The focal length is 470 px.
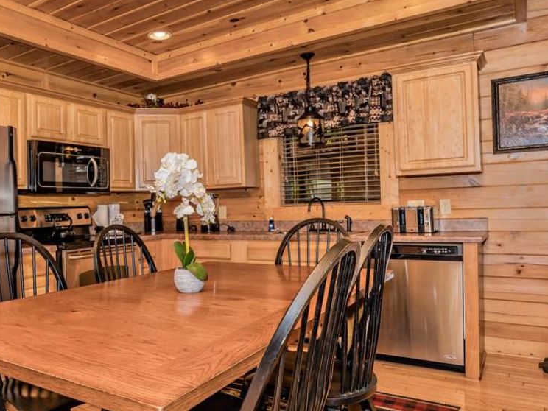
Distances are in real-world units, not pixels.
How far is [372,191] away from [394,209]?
444 millimetres

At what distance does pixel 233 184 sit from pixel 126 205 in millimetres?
1154

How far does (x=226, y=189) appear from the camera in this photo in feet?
15.1

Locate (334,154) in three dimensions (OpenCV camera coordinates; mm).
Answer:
(512, -444, 4231)

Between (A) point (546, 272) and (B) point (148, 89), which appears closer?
(A) point (546, 272)

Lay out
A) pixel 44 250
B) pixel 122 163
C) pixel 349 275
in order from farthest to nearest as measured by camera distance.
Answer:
pixel 122 163 → pixel 44 250 → pixel 349 275

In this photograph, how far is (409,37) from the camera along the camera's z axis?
12.6ft

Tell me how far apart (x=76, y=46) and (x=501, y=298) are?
3.71 m

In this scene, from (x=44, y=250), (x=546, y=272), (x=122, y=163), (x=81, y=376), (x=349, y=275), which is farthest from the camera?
(x=122, y=163)

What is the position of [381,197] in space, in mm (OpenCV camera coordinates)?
(854, -59, 3997)

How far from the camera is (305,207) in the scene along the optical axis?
4.31 m

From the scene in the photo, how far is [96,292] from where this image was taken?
5.87 ft

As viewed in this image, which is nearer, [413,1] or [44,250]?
[44,250]

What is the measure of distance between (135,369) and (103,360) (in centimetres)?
10

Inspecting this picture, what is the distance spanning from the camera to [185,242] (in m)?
1.77

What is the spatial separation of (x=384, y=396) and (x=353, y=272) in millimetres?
1816

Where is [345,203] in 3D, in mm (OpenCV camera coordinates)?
(597, -12, 4153)

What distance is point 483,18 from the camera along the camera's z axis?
3.54 meters

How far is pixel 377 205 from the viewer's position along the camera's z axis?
401 centimetres

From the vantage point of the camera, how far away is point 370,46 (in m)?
3.96

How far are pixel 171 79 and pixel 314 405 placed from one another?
379cm

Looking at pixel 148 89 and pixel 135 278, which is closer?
pixel 135 278

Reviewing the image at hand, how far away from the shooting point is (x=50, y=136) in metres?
3.59
